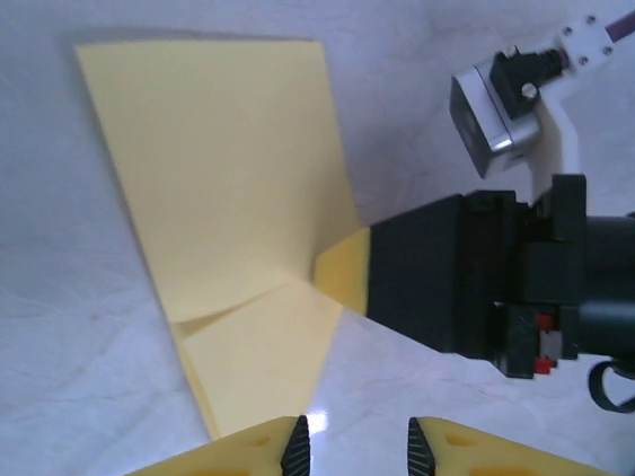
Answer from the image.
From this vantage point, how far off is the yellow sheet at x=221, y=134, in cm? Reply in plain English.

The distance from the camera to the yellow sheet at x=221, y=134 is 17.7 cm.

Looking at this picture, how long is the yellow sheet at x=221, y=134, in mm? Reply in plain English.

The maximum extent of the yellow sheet at x=221, y=134 is roughly 158 mm.

